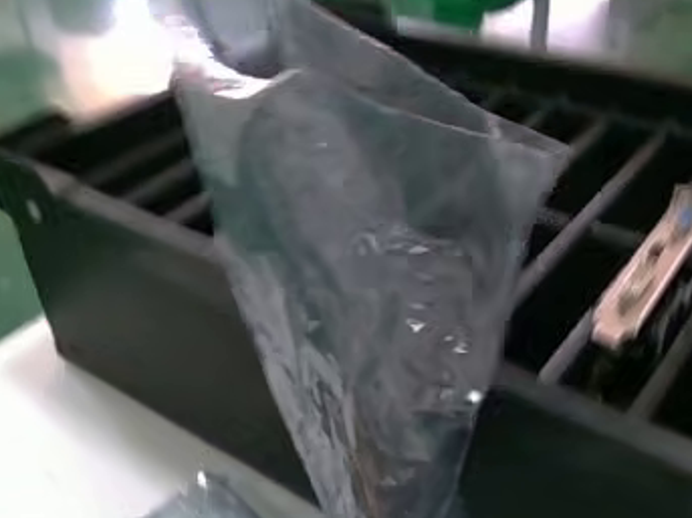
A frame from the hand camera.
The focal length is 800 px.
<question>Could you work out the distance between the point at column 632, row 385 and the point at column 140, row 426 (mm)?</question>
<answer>295 mm</answer>
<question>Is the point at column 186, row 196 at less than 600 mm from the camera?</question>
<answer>yep</answer>
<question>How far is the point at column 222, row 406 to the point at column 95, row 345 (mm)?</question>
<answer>110 mm</answer>
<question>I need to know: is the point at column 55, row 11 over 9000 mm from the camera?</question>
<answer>nope</answer>
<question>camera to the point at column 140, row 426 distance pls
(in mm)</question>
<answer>487 mm</answer>
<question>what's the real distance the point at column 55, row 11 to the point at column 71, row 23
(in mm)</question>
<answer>212 mm</answer>
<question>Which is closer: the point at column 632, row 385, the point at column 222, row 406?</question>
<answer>the point at column 632, row 385</answer>
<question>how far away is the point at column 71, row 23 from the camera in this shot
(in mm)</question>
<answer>3755 mm</answer>
